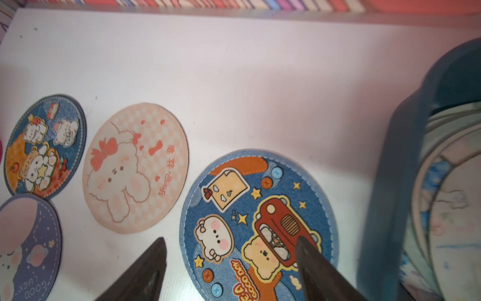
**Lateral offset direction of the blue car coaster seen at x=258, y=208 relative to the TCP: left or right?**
Right for the blue car coaster seen at x=258, y=208.

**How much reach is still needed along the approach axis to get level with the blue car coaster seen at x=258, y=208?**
4in ahead.

